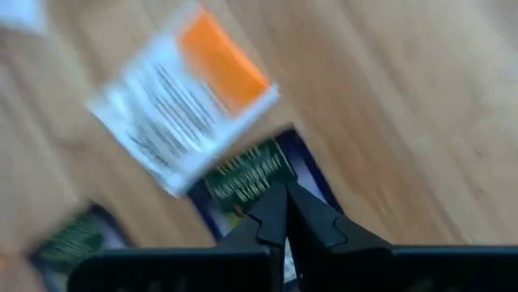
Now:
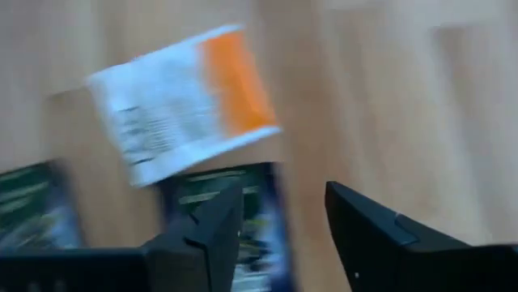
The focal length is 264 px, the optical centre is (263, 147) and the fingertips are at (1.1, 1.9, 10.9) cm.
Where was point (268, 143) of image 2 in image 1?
[278, 108]
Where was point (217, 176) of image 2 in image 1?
[241, 160]
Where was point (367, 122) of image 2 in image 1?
[378, 53]
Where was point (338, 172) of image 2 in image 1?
[364, 109]
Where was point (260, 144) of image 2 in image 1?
[271, 112]
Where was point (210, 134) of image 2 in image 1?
[216, 121]
